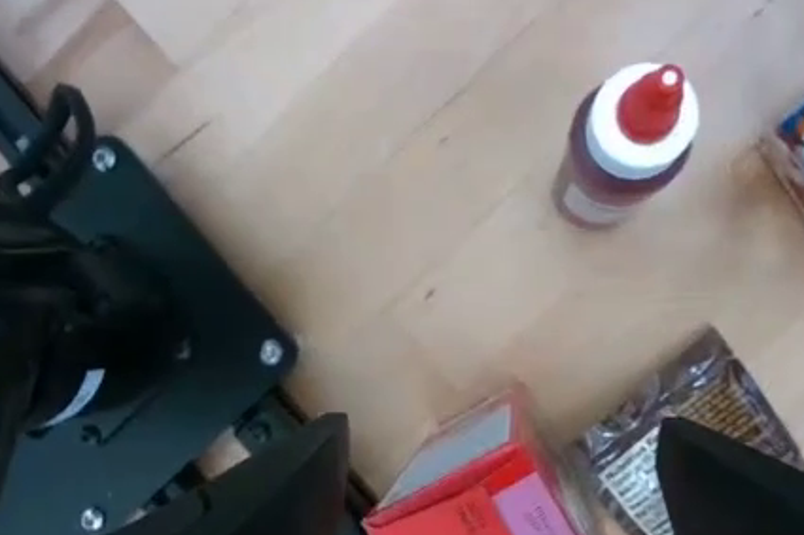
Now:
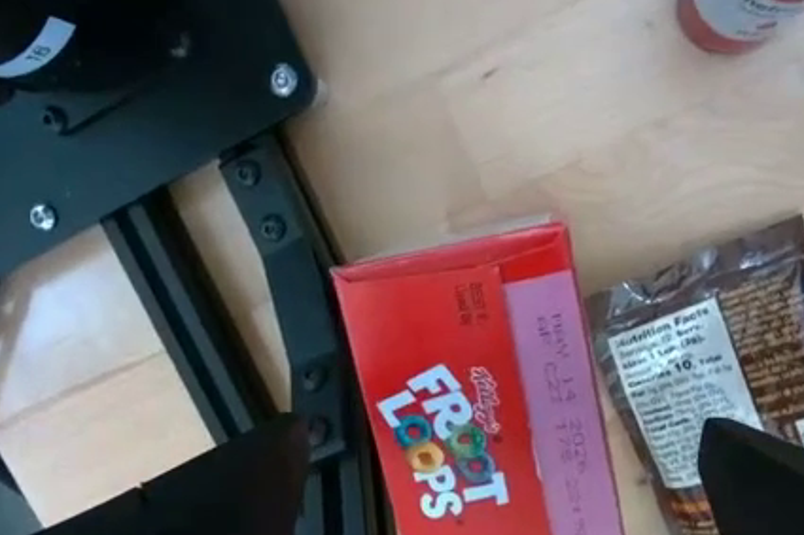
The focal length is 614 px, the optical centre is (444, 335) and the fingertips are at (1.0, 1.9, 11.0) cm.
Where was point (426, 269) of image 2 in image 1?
[431, 502]
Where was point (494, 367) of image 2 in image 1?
out of view
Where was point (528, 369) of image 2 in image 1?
out of view
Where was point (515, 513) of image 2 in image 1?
out of view
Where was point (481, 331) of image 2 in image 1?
out of view
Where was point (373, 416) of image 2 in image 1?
out of view
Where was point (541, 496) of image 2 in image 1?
out of view
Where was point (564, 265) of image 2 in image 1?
[531, 469]
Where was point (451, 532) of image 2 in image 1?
out of view
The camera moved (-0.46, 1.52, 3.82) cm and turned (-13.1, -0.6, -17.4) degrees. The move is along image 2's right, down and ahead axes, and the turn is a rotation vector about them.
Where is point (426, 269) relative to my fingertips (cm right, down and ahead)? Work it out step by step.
Match in image 1: (431, 502)
Lens distortion: small
Corrected for the turn = (431, 502) rotated by (13.1, 0.6, 17.4) degrees = (411, 350)
Shift in y = 350 - 269 = 81 px
Pixels from centre = 350 - 335 = 15 px
Depth = (focal length * move down - pixels from centre * move ahead) / shift = (614 * 1.52 - 15 * 3.82) / 81 = (933.28 - 57.3) / 81 = 875.98 / 81 = 10.8 cm
Right of the camera = (x - centre x) * depth / focal length = (426 - 444) * 10.8 / 614 = -0.3 cm
Down from the camera = (y - centre y) * depth / focal length = (269 - 335) * 10.8 / 614 = -1.2 cm
From the fingertips = (right, down, depth) - fingertips = (-0.3, -1.2, 10.8) - (1.0, 1.9, 11.0) = (-1.3, -3.1, -0.2) cm
Between the fingers? no
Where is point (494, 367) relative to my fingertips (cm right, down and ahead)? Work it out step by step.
Match in image 1: out of view, so can't triangulate
Depth ~ 10.8 cm
Right of the camera = (x - centre x) * depth / focal length = (494 - 444) * 10.8 / 614 = 0.9 cm
Down from the camera = (y - centre y) * depth / focal length = (367 - 335) * 10.8 / 614 = 0.6 cm
From the fingertips = (right, down, depth) - fingertips = (0.9, 0.6, 10.8) - (1.0, 1.9, 11.0) = (-0.1, -1.3, -0.2) cm
Between the fingers? maybe
